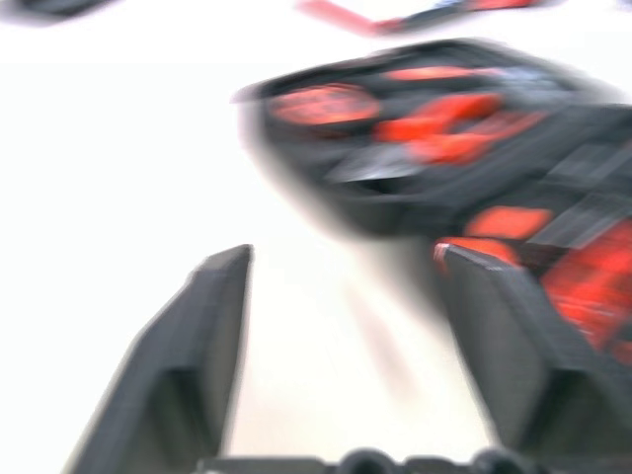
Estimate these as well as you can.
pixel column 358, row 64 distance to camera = 273 millimetres
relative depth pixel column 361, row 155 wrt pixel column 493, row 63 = -77 millimetres
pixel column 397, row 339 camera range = 151 millimetres
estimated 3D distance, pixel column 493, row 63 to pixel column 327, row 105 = 141 millimetres
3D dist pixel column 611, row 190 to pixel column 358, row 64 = 174 millimetres
